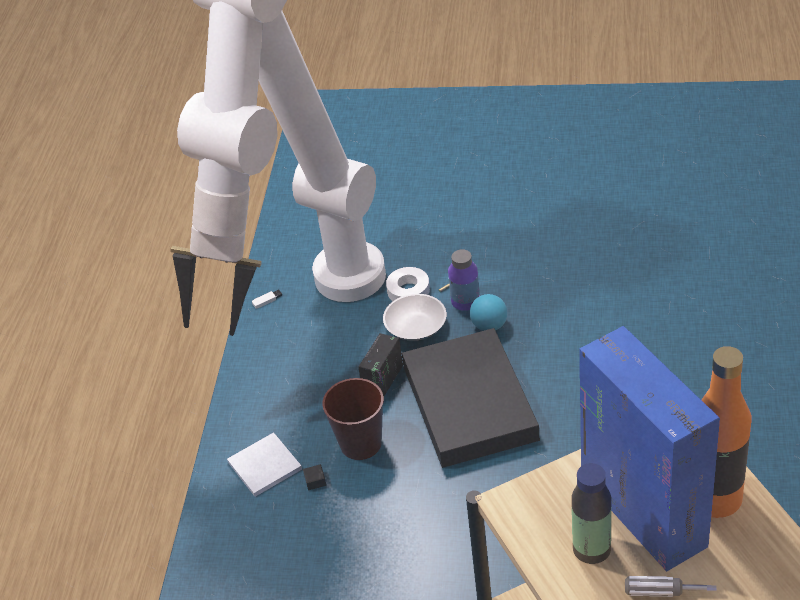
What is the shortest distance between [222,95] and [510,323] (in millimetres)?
624

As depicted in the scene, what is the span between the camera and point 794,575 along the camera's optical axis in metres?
1.510

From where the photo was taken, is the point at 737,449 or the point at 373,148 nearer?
the point at 737,449

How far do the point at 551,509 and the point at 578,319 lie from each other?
580 millimetres

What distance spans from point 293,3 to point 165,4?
38.0 cm

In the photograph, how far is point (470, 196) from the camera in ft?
7.760

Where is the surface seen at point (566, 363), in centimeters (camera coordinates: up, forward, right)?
(-9.4, 207.4, 24.5)

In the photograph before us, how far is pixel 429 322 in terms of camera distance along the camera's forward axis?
215.7cm

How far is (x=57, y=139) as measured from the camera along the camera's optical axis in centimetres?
365.0

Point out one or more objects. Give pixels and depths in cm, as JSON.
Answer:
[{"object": "ball", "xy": [488, 312], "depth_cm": 209.6}, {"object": "box", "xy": [470, 397], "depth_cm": 200.0}]

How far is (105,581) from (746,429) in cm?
152.8

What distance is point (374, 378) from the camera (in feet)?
6.666

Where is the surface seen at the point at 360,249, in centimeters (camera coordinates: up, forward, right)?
(7.8, 217.9, -6.1)

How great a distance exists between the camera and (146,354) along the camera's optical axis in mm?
3056

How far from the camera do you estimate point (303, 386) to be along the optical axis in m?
2.094

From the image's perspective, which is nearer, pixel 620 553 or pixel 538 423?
pixel 620 553

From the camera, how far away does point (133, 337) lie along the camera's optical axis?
3098mm

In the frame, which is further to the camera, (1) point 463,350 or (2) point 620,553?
(1) point 463,350
